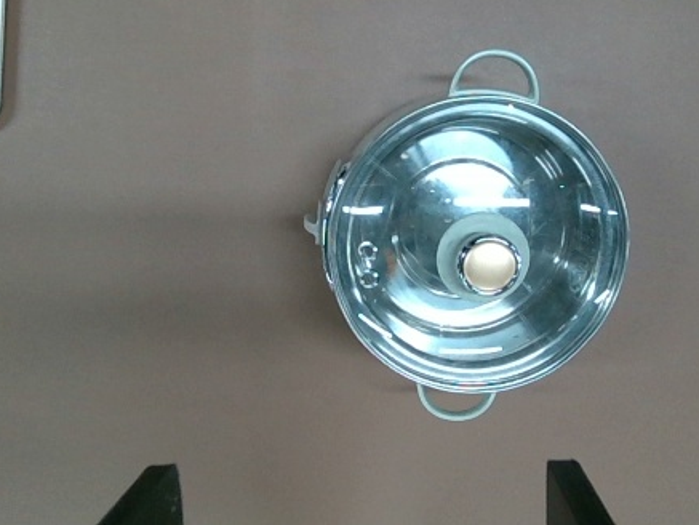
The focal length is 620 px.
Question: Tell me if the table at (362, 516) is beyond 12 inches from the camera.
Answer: Yes.

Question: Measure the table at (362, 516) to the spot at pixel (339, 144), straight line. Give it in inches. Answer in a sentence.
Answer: They're about 15.9 inches apart.

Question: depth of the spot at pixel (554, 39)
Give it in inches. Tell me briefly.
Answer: Depth: 22.5 inches.

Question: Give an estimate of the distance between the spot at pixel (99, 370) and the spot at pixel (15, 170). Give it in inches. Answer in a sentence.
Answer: It's about 8.5 inches.

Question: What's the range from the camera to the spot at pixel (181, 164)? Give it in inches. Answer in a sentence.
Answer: The camera is 24.2 inches from the spot at pixel (181, 164).

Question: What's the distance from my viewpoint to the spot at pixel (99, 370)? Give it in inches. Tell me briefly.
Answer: About 26.2 inches from the camera.

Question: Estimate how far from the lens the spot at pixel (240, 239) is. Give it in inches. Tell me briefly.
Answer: Somewhere near 24.7 inches.

